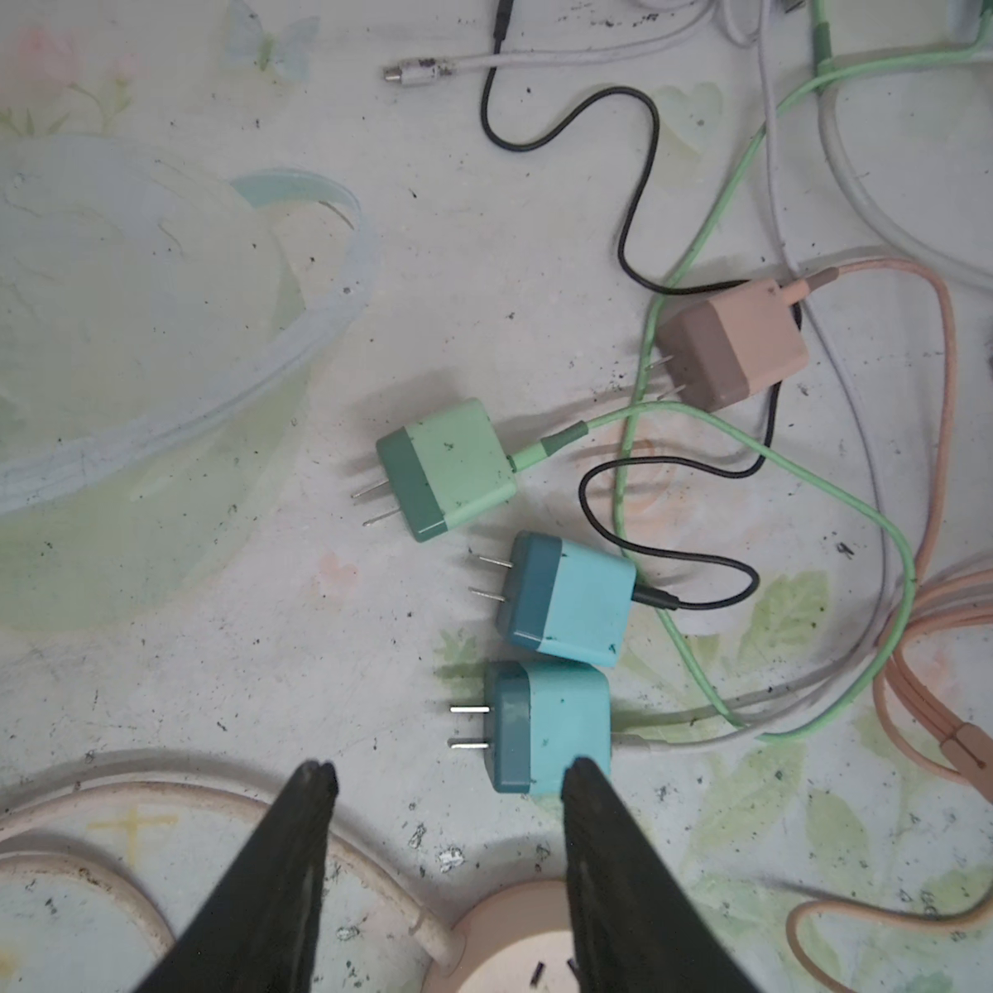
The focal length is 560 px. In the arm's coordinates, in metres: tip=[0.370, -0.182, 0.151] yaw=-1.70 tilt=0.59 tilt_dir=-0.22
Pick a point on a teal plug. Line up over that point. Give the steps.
Teal plug: at (548, 701)
Going straight down, the gripper lands at: (421, 653)
Gap right in the picture ≈ 0.047 m
Gap up in the picture ≈ -0.012 m
Picture right, in the arm's axes = (cos(yaw), sin(yaw)) = (cos(-1.70), sin(-1.70)) = (-0.129, -0.992)
Picture up, in the arm's axes = (-sin(yaw), cos(yaw)) = (0.992, -0.129)
Move = gap right * picture right + gap up * picture up = 0.047 * (-0.129, -0.992) + (-0.012) * (0.992, -0.129) = (-0.018, -0.045) m
Target = tip + move = (0.370, -0.182) + (-0.018, -0.045) = (0.352, -0.227) m
Distance to move = sqrt((-0.018)^2 + (-0.045)^2) = 0.048 m
Already lined up (within 0.02 m)? 0.048 >= 0.02, so no
